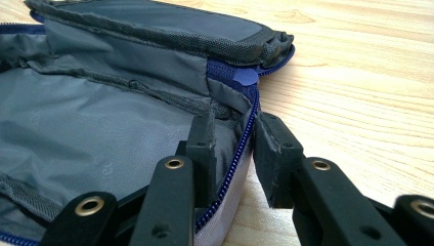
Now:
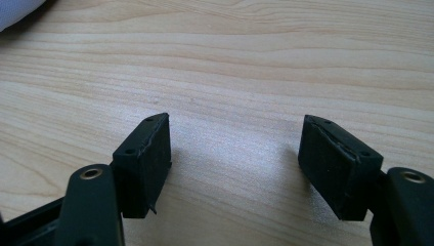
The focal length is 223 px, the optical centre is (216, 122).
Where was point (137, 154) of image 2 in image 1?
on the gripper
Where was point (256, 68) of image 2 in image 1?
out of view
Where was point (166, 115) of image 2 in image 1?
on the gripper
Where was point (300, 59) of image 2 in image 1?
out of view
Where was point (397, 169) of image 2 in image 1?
on the gripper
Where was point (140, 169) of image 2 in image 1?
on the gripper
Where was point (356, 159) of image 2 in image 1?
on the gripper
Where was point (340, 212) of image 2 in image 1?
on the gripper
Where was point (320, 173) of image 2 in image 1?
on the gripper
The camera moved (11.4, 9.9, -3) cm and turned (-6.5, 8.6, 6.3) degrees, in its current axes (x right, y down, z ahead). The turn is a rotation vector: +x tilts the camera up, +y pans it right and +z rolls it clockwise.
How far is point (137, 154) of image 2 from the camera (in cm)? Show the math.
Match in image 1: it moves with the camera, so can't triangulate
Depth ≈ 6.4 cm
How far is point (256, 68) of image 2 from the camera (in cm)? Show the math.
Match in image 1: out of view, so can't triangulate
Depth ≈ 13.5 cm
